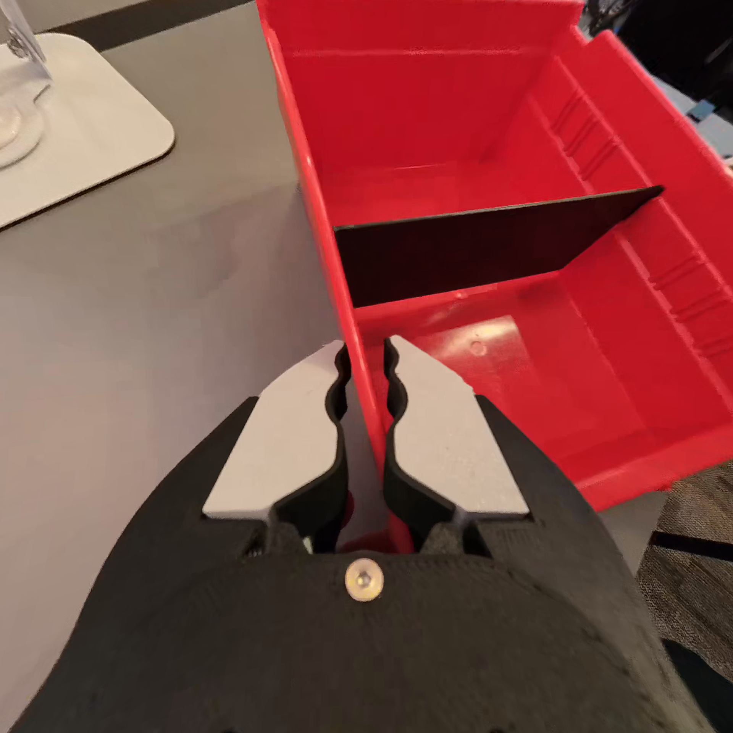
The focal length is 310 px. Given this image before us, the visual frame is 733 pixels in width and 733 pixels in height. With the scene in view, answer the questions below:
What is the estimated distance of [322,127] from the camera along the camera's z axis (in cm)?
21.7

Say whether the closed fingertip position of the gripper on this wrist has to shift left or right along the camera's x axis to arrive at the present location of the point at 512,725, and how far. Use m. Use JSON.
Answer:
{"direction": "right", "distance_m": 0.017}

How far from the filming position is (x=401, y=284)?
0.623 ft

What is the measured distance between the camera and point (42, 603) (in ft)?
0.48

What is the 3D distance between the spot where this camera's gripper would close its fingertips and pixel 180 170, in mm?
226

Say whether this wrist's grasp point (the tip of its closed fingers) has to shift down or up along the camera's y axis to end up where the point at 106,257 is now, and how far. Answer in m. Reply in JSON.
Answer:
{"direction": "up", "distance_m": 0.063}

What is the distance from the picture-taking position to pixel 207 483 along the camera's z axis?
0.223 ft

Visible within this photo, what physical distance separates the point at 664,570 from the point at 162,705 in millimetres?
1333

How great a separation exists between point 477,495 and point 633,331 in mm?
214

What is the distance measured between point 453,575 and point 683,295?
226 mm

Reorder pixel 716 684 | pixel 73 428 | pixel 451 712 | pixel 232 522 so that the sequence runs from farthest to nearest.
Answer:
1. pixel 716 684
2. pixel 73 428
3. pixel 232 522
4. pixel 451 712

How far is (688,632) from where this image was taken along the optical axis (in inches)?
33.13

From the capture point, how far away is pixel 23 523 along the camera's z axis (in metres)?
0.15

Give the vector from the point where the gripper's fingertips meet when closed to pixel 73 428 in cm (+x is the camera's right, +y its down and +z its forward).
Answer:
(-16.4, 4.5, 2.9)

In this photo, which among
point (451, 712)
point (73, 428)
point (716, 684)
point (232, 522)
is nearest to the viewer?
point (451, 712)

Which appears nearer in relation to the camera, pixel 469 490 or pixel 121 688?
pixel 121 688

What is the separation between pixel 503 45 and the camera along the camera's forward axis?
0.20 meters

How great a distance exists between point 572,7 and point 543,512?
30.4 cm

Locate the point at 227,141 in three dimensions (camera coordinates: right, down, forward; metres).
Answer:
(-0.116, -0.187, 0.256)

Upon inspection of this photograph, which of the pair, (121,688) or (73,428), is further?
(73,428)

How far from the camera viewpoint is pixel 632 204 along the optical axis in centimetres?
18.2

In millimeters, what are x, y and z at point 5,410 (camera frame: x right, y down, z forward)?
(-199, 24, 170)

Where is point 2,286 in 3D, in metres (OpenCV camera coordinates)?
(-0.227, -0.050, 0.192)

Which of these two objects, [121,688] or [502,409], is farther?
[502,409]

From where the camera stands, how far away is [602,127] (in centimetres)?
19.8

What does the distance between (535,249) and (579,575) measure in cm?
19.6

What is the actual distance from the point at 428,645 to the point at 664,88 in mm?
623
